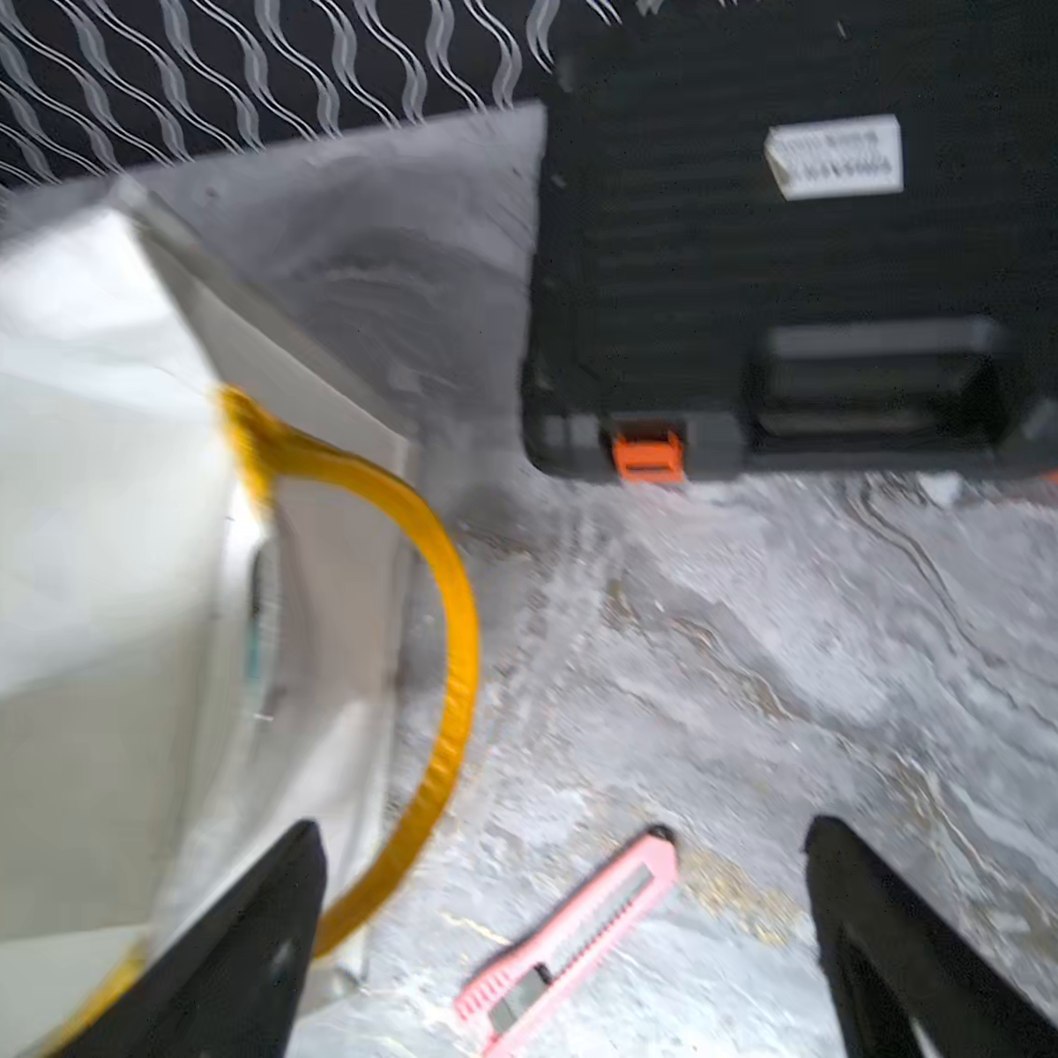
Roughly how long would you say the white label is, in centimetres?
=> 7.0
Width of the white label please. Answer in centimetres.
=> 4.3
